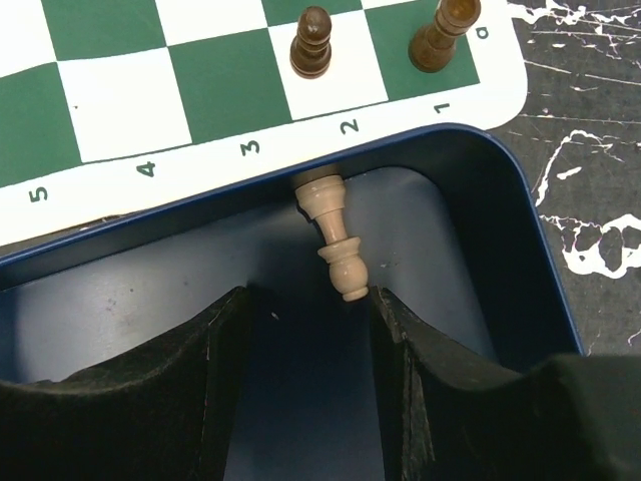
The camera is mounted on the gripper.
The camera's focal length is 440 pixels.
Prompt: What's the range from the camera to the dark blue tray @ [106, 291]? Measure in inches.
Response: approximately 6.0 in

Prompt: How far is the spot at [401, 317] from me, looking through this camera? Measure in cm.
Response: approximately 10.9 cm

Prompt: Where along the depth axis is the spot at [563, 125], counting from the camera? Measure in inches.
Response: approximately 6.8 in

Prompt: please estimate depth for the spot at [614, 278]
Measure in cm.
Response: approximately 17.1 cm

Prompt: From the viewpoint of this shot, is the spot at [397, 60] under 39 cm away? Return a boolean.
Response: true

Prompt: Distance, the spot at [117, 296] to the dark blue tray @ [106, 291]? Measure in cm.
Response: approximately 0.4 cm

